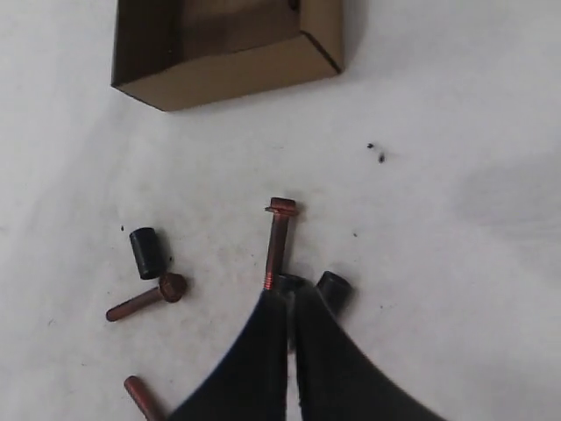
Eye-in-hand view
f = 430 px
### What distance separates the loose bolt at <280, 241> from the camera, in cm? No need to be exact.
24 centimeters

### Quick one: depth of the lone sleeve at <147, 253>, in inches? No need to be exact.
11 inches

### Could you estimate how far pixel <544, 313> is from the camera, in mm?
187 millimeters

